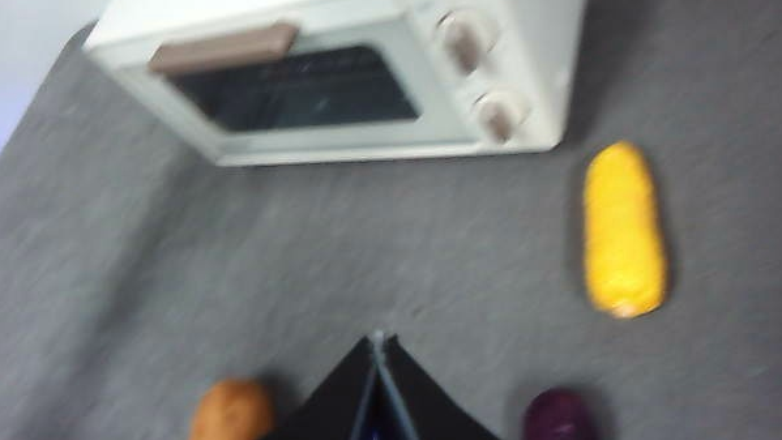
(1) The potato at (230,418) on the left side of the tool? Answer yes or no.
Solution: Yes.
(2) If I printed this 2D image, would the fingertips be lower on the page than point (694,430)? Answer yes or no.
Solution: No.
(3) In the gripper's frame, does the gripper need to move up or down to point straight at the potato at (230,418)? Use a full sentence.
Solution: For pointing at the potato at (230,418), the required vertical shift in the gripper's frame is down.
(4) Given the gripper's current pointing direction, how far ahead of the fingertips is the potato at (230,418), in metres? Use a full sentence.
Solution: In the gripper's forward direction, the gap from the tips to the potato at (230,418) measures 0.241 metres.
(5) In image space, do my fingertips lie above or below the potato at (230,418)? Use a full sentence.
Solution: The fingertips appear above the potato at (230,418) in the frame.
